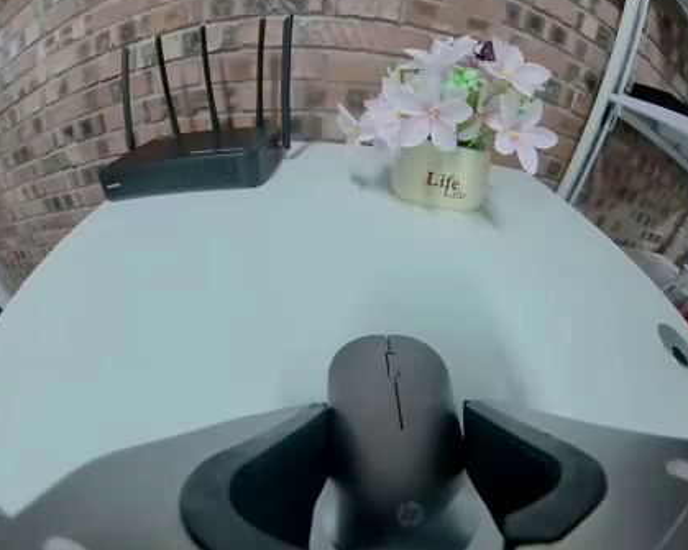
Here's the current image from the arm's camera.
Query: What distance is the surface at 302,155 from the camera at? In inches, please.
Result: approx. 16.6 inches
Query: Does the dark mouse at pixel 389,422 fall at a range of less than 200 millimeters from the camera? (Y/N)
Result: Y
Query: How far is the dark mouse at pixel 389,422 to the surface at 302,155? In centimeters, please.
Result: approx. 43.6 centimeters
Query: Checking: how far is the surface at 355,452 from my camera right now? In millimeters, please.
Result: approx. 96 millimeters
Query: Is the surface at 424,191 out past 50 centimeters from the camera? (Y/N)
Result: N
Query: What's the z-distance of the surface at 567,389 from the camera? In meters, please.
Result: approx. 0.112 meters
